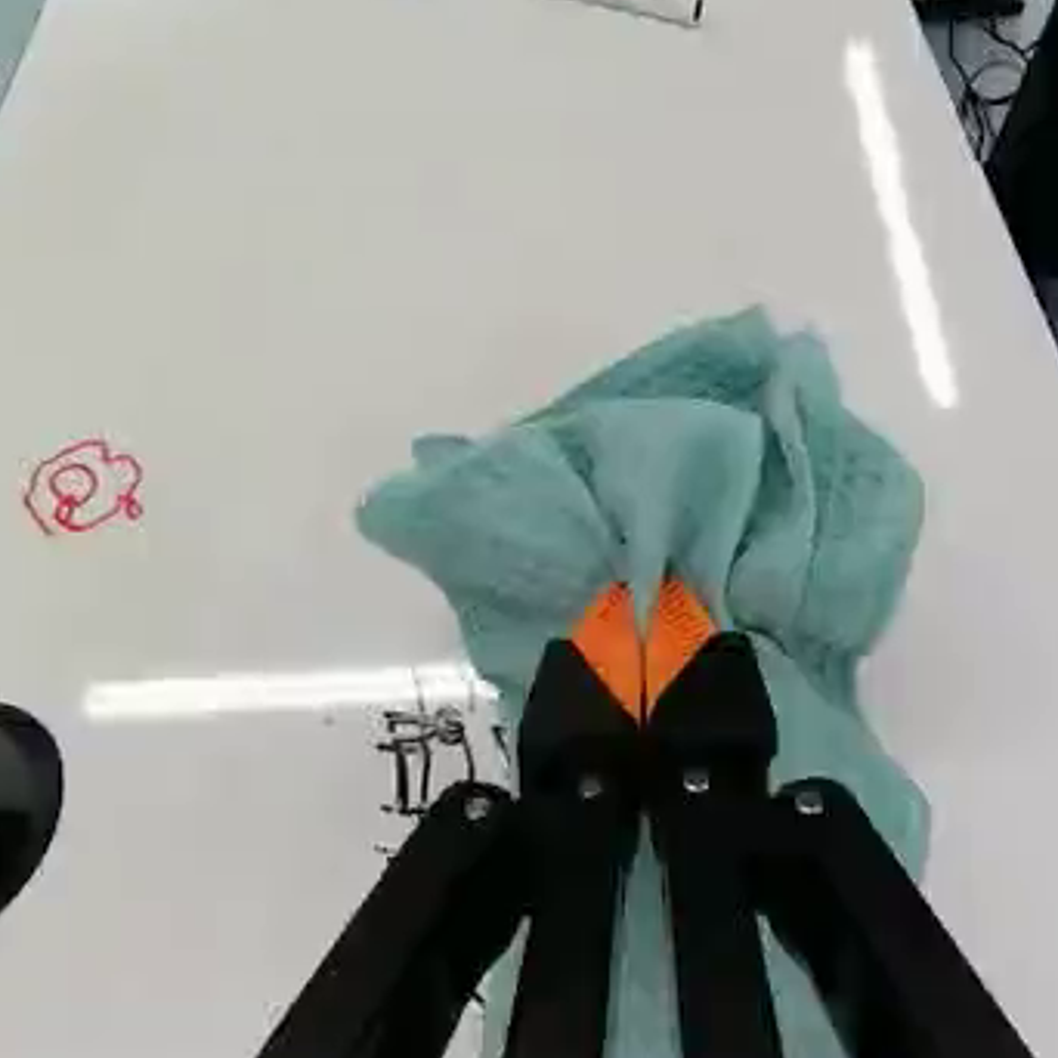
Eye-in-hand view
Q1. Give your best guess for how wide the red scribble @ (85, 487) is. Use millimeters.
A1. Around 54mm

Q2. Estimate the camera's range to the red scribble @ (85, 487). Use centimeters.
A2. Around 34.5cm

